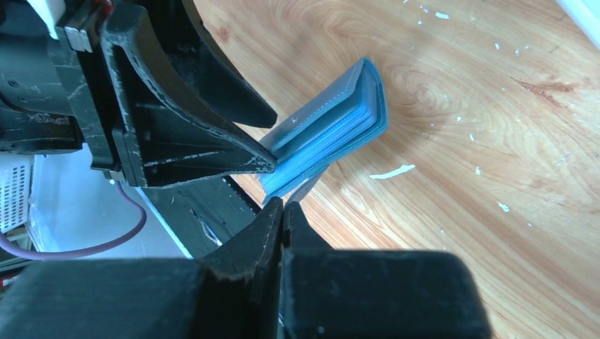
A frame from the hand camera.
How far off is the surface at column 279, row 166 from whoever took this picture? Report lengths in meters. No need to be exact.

0.20 meters

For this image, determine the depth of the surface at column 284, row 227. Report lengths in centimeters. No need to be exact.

11 centimeters

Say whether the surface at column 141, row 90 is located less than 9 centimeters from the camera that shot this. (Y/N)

N

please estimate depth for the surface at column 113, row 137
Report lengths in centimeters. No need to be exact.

14 centimeters

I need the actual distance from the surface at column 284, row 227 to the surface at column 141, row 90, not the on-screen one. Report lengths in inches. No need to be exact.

4 inches

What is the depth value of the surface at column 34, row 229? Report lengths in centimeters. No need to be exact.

73 centimeters

